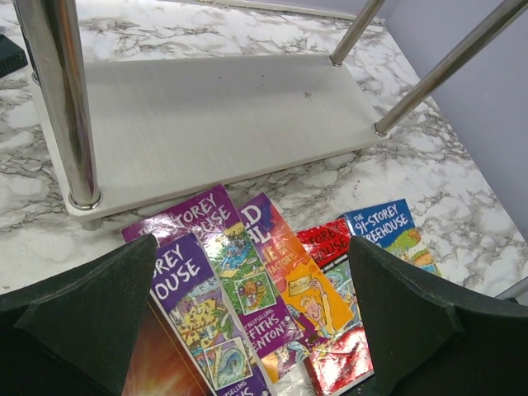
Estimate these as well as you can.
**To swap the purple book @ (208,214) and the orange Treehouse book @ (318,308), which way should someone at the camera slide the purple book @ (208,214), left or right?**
right

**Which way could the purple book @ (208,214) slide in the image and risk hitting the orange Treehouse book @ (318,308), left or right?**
right

